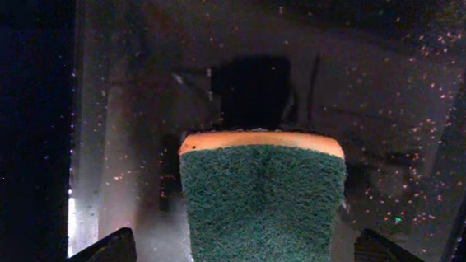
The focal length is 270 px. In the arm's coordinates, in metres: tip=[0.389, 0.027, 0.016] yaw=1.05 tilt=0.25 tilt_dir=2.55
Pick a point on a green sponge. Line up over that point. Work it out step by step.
Green sponge: at (264, 207)
Where the gripper would land: (242, 243)
Gap right in the picture: about 0.007 m
Gap up in the picture: about 0.016 m
Picture right, in the arm's axes = (cos(yaw), sin(yaw)) = (cos(1.05), sin(1.05)) = (0.498, 0.867)
Picture up, in the arm's axes = (-sin(yaw), cos(yaw)) = (-0.867, 0.498)
Move = gap right * picture right + gap up * picture up = 0.007 * (0.498, 0.867) + 0.016 * (-0.867, 0.498) = (-0.010, 0.014) m
Target = tip + move = (0.389, 0.027) + (-0.010, 0.014) = (0.379, 0.041) m
Distance to move = sqrt((-0.010)^2 + 0.014^2) = 0.017 m
Lined up to begin with (within 0.02 m)? 0.017 < 0.02, so yes
